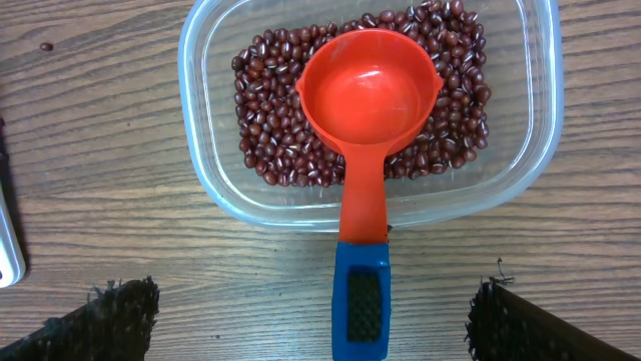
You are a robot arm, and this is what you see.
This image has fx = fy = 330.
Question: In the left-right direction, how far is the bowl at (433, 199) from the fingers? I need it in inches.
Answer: Right by 2.0 in.

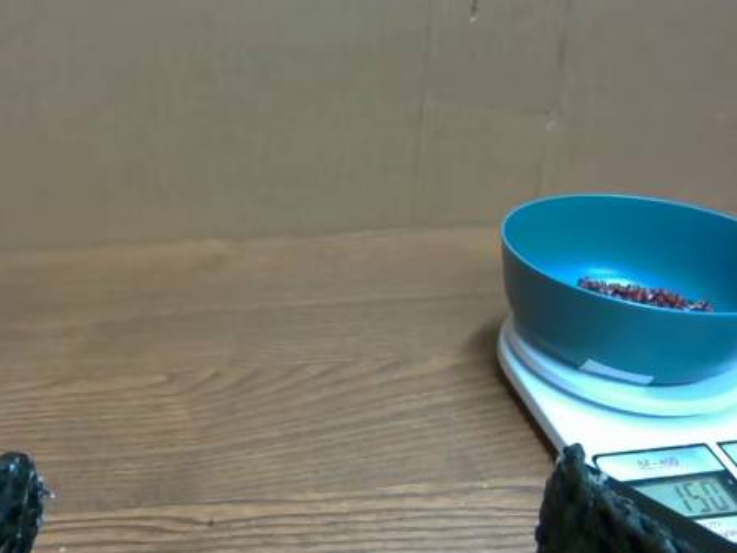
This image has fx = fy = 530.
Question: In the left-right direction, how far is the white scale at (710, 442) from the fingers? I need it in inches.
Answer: Right by 9.0 in.

